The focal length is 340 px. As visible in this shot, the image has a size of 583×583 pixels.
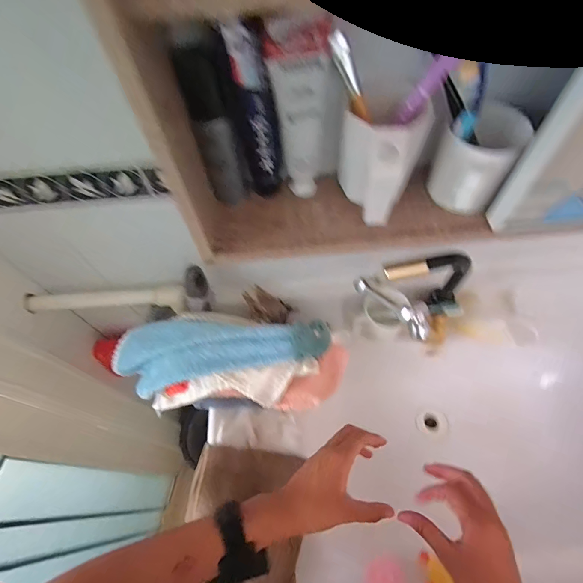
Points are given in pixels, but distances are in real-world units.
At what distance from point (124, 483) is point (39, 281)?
519 mm

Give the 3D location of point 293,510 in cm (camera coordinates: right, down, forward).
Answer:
(0.2, 22.7, 35.2)

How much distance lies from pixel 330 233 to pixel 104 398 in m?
0.692

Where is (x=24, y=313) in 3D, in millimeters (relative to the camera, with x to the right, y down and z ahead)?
(-472, 38, 601)

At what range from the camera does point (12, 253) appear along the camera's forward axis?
542 millimetres

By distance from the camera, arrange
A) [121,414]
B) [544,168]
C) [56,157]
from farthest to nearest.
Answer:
[121,414] > [56,157] > [544,168]

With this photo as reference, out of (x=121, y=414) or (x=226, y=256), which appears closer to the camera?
(x=226, y=256)

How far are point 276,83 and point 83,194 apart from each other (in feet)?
0.927

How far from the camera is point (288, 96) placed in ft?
0.975

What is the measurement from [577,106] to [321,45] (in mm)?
197

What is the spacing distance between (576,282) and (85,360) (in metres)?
1.003

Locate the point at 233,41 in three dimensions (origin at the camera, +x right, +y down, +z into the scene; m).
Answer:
(-0.044, -0.192, 0.261)

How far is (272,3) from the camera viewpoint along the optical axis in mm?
234

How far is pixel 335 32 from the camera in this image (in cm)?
27.7

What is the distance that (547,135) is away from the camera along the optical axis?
271mm

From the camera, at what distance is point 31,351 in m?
0.633

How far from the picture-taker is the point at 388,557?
0.448m

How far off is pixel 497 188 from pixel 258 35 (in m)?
0.256

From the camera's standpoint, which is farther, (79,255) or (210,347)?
(79,255)

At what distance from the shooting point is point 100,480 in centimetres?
74.4

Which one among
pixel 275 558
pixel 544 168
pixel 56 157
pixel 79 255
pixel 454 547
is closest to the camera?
pixel 544 168

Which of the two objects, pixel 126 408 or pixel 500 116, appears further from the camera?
pixel 126 408

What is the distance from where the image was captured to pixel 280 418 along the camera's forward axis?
1.839ft
